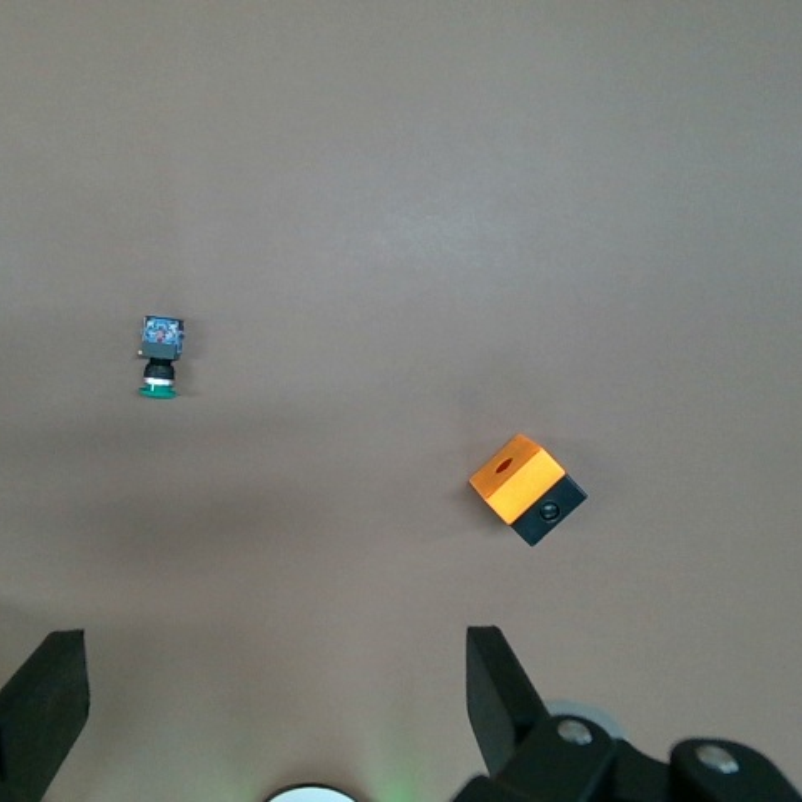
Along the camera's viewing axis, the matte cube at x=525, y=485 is 23.4in out.
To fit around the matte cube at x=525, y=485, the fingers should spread 3.5in.
